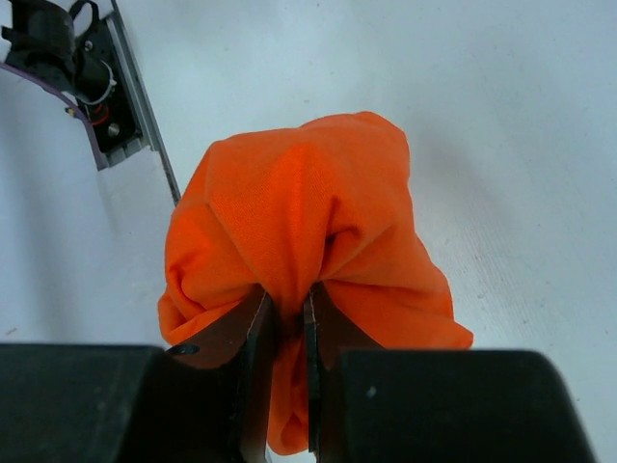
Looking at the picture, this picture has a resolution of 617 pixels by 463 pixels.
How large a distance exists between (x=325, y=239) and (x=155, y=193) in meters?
0.444

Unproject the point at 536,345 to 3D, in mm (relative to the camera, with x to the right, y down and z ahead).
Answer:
(224, 107, 368)

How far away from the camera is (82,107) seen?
0.546 meters

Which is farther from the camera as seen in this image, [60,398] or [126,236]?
[126,236]

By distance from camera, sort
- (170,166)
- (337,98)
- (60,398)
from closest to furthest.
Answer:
1. (60,398)
2. (337,98)
3. (170,166)

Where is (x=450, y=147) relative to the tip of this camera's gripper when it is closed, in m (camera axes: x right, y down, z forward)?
(0.161, -0.114, 0.259)

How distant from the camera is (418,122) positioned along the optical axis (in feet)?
1.380

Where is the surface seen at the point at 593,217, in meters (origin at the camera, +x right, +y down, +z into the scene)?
(0.278, -0.019, 0.364)

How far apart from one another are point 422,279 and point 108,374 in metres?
0.134

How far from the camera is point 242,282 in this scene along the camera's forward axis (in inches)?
5.05

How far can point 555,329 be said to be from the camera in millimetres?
365

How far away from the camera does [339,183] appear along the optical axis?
131 millimetres

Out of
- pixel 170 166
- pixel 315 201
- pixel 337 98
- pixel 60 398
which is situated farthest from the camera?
pixel 170 166

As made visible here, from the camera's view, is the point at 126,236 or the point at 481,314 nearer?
the point at 481,314

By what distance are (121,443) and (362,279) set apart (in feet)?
0.373

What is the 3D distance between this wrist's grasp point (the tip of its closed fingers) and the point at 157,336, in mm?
408

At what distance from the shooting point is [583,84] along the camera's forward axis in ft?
1.237

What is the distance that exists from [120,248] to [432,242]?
1.358 feet

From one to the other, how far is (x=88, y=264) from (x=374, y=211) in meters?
0.537

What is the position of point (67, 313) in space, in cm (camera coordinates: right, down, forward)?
(-35.5, 11.3, 54.9)

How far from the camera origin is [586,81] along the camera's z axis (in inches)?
14.82

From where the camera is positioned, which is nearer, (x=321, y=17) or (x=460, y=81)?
(x=460, y=81)

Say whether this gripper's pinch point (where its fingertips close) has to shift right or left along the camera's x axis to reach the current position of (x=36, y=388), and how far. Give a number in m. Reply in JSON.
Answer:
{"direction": "left", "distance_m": 0.017}

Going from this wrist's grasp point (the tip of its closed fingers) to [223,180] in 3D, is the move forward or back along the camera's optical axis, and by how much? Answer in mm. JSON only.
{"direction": "back", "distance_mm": 20}

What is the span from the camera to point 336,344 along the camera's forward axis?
79 mm

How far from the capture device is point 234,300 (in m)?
0.135
